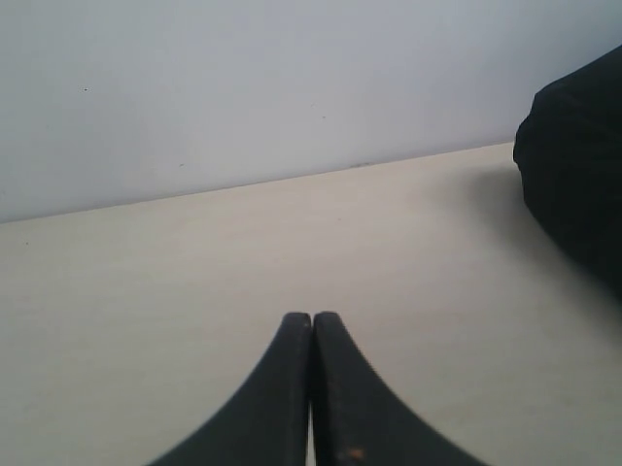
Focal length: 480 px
(1) What distance is the surface at (83,212) from the camera at?
(A) 67 centimeters (B) 137 centimeters (C) 33 centimeters
Solution: A
(2) Estimate the distance between the camera and the surface at (476,135).
(A) 149 centimeters (B) 71 centimeters
Solution: B
(3) distance from camera to the surface at (61,236)?
(A) 62 centimeters (B) 122 centimeters
Solution: A
(4) I want to know how far the surface at (92,168) is from the surface at (145,354).
(A) 73 centimeters (B) 35 centimeters
Solution: B
(5) What distance is the surface at (589,248) from the camera at?
(A) 20 centimeters (B) 40 centimeters
Solution: B
(6) Now find how far the surface at (589,248) is from the surface at (464,160).
(A) 61 centimeters (B) 29 centimeters (C) 128 centimeters
Solution: B
(7) Find which of the surface at (92,168) and the surface at (145,354) lies farther from the camera.
(A) the surface at (92,168) (B) the surface at (145,354)
Solution: A
